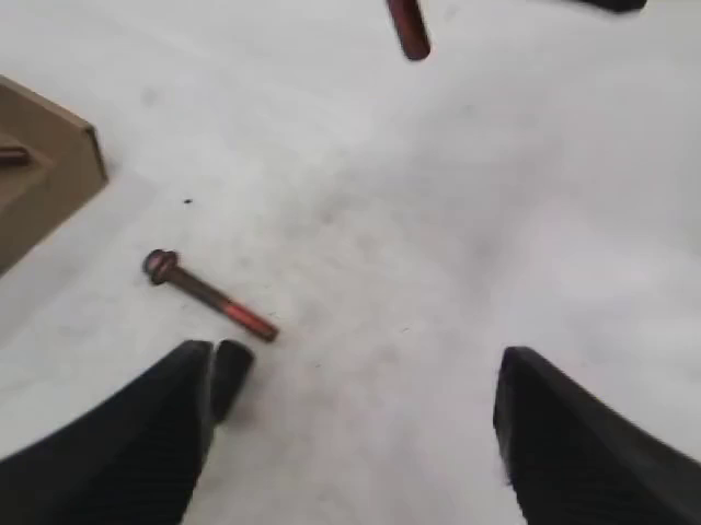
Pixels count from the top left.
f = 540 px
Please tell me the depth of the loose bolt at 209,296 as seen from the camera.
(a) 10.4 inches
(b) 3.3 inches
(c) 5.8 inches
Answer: (a) 10.4 inches
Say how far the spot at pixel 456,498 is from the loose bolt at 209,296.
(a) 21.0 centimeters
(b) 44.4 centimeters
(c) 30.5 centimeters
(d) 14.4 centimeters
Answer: (d) 14.4 centimeters
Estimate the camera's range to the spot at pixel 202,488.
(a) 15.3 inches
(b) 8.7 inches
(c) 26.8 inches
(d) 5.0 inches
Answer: (b) 8.7 inches
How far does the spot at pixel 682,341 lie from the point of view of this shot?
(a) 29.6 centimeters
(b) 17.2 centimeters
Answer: (a) 29.6 centimeters
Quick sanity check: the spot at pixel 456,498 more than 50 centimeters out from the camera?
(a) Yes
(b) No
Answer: (b) No
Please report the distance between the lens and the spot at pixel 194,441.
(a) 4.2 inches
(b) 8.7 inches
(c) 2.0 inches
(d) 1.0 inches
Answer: (a) 4.2 inches
